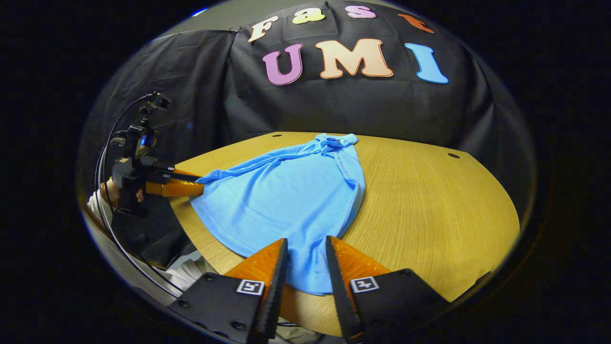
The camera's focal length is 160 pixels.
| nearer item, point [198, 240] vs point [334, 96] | Point [198, 240]. |
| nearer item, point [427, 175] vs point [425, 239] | Point [425, 239]. |
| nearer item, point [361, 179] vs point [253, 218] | Point [253, 218]. |
